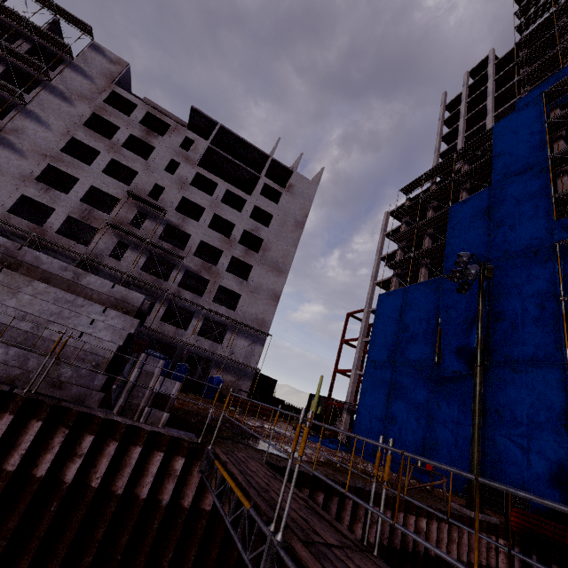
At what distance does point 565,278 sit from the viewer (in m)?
17.4

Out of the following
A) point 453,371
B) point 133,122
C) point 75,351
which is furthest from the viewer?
point 133,122

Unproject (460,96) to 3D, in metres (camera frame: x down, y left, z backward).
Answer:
(-31.19, -29.27, -47.19)

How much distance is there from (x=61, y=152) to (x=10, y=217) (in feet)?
27.4

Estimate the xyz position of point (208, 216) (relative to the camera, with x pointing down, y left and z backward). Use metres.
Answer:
(-8.14, 9.10, -34.06)

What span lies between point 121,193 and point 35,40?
1889cm

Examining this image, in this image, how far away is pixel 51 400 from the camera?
6086 mm

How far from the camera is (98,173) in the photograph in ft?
98.1

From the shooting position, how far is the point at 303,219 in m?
40.2

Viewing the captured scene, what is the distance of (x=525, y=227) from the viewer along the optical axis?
20.6 metres

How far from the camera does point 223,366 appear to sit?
28875mm

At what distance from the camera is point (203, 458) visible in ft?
22.1

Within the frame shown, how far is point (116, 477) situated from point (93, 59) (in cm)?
4416

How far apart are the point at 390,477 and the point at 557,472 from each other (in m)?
8.12

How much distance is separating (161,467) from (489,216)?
28153 millimetres

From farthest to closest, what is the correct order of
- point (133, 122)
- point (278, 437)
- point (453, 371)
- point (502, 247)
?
point (133, 122) → point (502, 247) → point (453, 371) → point (278, 437)

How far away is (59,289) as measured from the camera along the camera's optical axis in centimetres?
697

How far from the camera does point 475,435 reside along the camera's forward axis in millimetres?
12016

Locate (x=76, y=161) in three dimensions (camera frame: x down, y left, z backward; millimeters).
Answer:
(-12582, 21366, -29281)

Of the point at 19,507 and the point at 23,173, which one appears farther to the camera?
the point at 23,173

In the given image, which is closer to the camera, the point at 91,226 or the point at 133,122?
the point at 91,226

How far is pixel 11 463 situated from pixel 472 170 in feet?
120

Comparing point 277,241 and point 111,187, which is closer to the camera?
point 111,187
